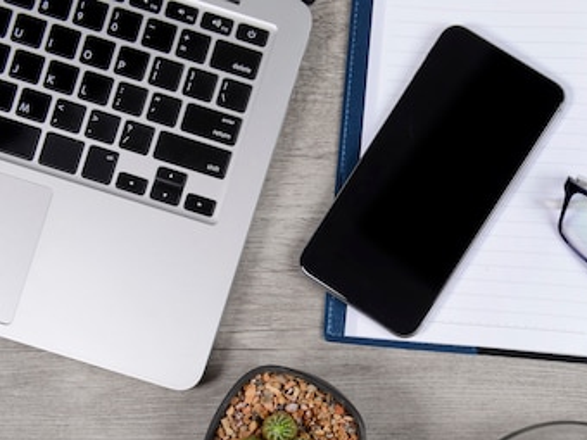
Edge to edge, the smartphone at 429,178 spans 72 millimetres.
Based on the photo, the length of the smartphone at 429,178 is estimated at 156 millimetres.
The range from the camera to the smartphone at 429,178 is 788 millimetres.
